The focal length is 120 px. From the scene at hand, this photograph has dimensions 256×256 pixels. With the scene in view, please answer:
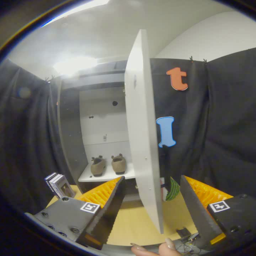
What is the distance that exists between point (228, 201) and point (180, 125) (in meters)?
0.972

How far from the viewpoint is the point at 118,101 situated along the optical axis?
0.830 meters

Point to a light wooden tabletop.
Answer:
(132,224)

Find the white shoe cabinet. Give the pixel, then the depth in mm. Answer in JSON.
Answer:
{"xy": [103, 120], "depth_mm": 829}

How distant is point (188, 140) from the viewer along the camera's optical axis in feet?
3.028

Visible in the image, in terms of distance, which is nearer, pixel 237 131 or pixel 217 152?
pixel 237 131

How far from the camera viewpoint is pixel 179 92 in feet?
2.998

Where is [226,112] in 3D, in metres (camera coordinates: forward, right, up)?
(0.665, 0.757, 0.159)

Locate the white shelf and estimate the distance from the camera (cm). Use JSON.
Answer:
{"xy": [105, 176], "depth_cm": 58.0}

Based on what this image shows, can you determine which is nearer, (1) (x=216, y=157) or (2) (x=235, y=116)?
(2) (x=235, y=116)

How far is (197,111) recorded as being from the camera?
0.875 metres

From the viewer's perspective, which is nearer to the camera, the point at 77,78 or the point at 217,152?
the point at 77,78

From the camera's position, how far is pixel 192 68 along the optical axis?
2.795 feet

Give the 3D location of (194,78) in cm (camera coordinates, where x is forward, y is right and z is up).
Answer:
(85.4, 57.3, 54.1)

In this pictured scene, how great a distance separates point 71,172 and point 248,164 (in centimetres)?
117.6

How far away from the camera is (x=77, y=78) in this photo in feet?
1.759

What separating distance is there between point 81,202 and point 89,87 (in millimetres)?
701

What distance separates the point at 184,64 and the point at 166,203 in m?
1.382

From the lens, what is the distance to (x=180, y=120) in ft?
3.060

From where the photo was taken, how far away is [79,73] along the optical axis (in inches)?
20.90
